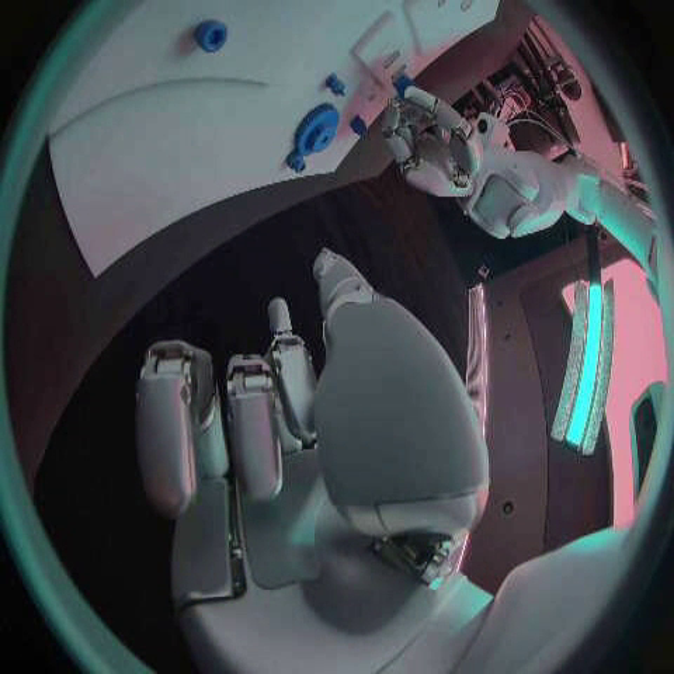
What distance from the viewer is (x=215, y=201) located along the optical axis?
6.21 inches

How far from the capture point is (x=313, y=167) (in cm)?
26.3

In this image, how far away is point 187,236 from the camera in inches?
6.62

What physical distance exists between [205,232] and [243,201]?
6.1 cm

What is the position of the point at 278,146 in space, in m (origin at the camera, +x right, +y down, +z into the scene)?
(-0.060, -0.169, 0.164)

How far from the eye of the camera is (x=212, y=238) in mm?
215

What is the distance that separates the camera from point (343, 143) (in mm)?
251

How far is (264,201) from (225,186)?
0.366 feet

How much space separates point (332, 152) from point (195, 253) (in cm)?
24.5

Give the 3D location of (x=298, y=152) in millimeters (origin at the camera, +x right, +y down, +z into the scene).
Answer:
(-41, -179, 184)

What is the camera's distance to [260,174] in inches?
7.24

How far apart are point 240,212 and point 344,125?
0.592ft

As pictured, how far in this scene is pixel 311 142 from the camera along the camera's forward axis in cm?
17.3

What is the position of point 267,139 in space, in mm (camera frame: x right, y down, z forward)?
(-65, -158, 142)

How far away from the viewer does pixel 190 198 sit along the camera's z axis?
125mm

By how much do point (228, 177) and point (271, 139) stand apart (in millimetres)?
54

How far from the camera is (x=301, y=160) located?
19.4 centimetres

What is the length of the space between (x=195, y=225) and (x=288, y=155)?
13.0 cm
